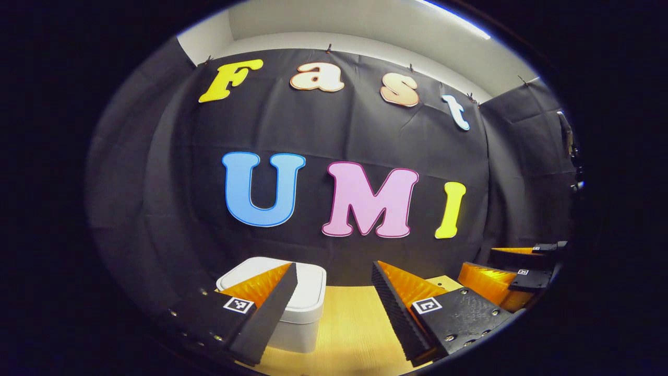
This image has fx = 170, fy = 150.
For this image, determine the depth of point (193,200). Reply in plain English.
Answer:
From the lens, point (193,200) is about 56.1 cm away.
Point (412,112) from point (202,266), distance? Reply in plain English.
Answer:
The segment joining point (412,112) and point (202,266) has a length of 135.9 cm.
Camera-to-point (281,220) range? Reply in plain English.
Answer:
In this image, the depth of point (281,220) is roughly 59.5 cm.
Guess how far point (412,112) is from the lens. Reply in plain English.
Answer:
The scene depth at point (412,112) is 61.4 cm.
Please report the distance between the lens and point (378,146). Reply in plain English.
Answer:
Point (378,146) is at a depth of 60.9 cm.
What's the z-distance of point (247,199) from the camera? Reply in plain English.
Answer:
The camera is separated from point (247,199) by 57.3 cm.
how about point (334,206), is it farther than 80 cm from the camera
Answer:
No.
